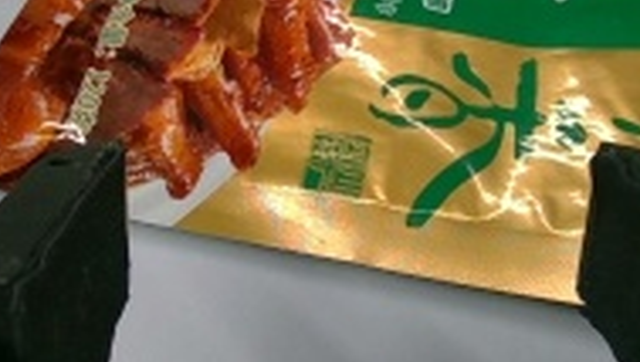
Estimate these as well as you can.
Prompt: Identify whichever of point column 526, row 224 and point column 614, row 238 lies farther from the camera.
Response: Point column 526, row 224.

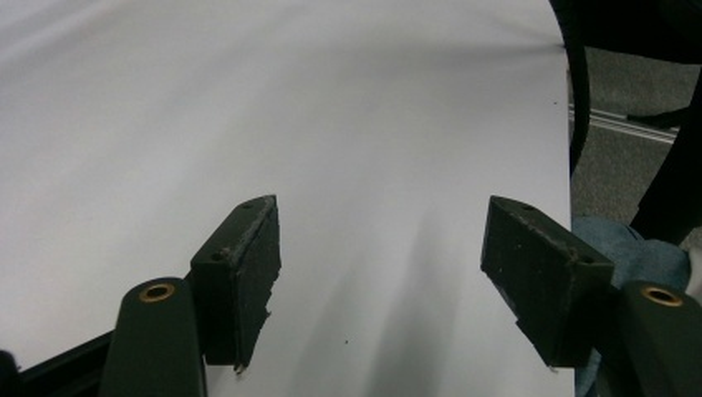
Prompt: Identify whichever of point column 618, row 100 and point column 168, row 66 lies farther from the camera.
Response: Point column 618, row 100.

